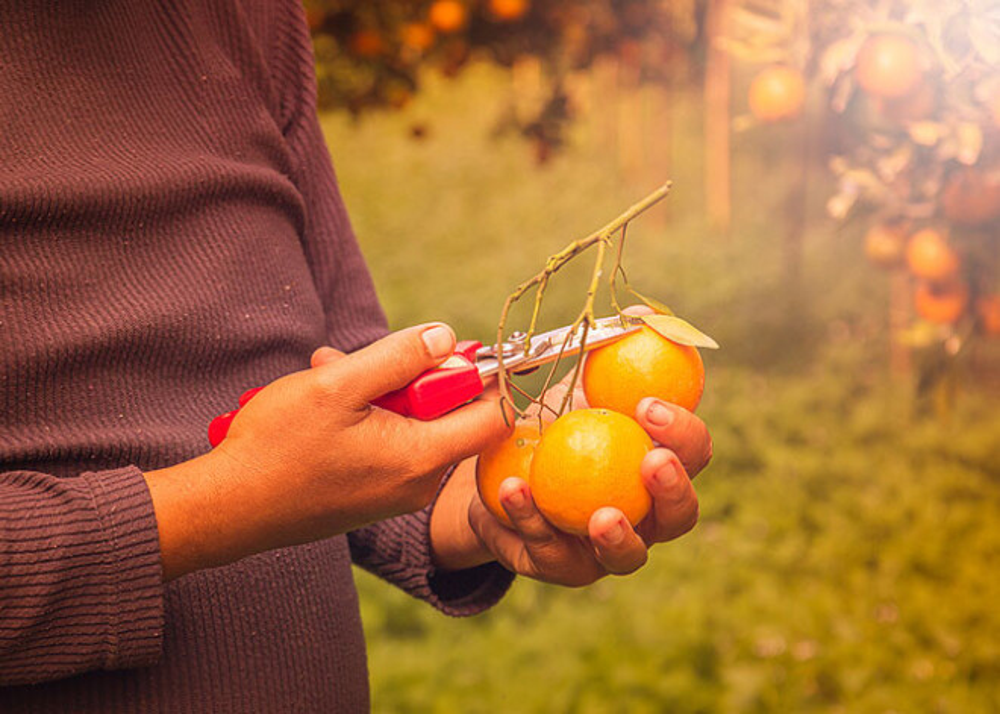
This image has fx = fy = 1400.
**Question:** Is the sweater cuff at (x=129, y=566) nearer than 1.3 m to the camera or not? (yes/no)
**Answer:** yes

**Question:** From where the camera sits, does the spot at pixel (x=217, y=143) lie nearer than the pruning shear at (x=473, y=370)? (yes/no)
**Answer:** no

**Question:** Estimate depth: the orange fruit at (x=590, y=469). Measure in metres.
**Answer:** It's 0.674 m away.

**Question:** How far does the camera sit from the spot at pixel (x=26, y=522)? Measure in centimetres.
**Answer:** Roughly 61.7 cm from the viewpoint.

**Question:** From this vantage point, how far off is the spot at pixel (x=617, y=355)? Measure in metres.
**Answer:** It's roughly 0.713 m from the lens.

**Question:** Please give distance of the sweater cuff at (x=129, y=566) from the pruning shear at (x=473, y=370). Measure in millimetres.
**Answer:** Best guess: 182 mm.

